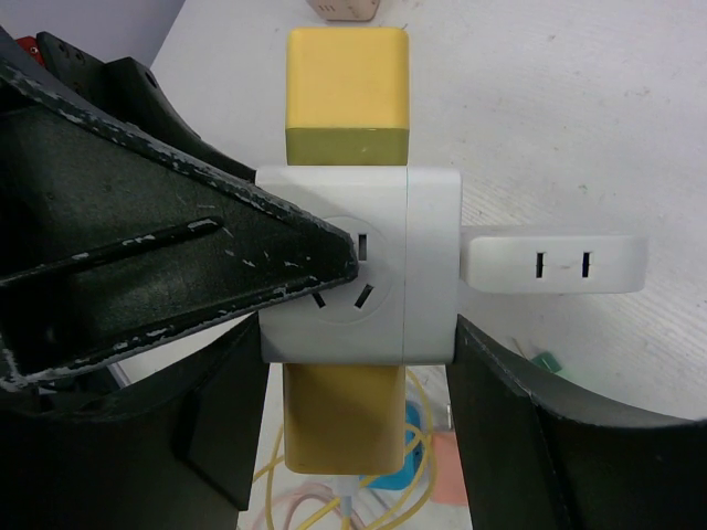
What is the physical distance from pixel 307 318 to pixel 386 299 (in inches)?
0.90

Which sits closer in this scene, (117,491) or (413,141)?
(117,491)

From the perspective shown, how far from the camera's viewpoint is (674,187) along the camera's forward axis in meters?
0.250

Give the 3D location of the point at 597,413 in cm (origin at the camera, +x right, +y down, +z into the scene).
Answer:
(3.5, 2.1, 6.4)

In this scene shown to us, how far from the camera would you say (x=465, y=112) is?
12.63 inches

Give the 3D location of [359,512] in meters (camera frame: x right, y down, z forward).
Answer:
(-0.002, 0.173, 0.309)

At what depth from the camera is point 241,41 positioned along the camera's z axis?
1.502ft

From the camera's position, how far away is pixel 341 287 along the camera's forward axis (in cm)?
12.1

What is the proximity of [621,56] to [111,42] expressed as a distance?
0.553 metres

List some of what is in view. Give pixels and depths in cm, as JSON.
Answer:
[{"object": "white plug", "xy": [552, 263], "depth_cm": 11.6}]

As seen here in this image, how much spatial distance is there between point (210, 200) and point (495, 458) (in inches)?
3.36

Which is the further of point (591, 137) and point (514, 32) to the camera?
point (514, 32)

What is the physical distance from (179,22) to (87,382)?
42.9cm

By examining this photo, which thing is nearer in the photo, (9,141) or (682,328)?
(9,141)

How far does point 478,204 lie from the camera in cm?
30.5

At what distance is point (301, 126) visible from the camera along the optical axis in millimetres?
136

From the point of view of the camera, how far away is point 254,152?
16.53 inches

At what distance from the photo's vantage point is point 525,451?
0.245 feet
